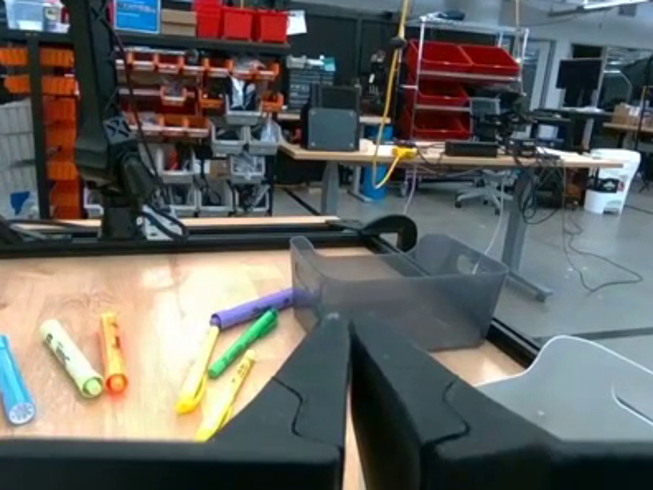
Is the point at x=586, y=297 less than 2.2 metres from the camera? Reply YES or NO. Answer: NO
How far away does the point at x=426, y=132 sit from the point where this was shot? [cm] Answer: approx. 435.4 centimetres
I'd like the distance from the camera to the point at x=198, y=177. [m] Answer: approx. 2.342 metres
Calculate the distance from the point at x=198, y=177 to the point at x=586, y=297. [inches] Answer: approx. 91.4 inches
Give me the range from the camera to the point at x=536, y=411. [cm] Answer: approx. 39.1 centimetres
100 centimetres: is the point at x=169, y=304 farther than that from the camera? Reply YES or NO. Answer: NO
